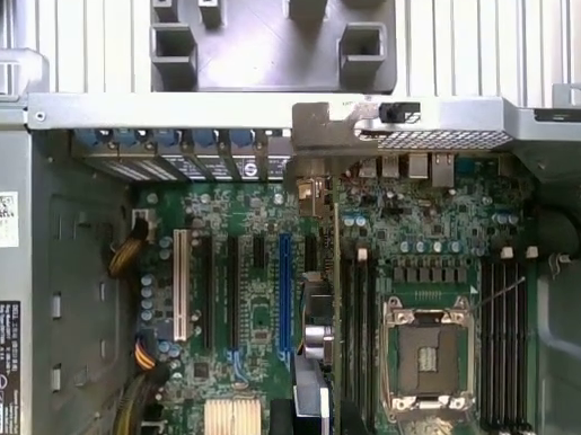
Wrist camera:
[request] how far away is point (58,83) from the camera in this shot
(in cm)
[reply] Approximately 37.7 cm.
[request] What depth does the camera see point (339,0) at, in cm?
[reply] Approximately 38.9 cm.
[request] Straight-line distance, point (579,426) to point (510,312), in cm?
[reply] Approximately 9.0 cm.
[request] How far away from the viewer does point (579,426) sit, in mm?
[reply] Approximately 311 mm.
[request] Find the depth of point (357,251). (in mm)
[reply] Approximately 343 mm.
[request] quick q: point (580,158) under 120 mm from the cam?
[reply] No.
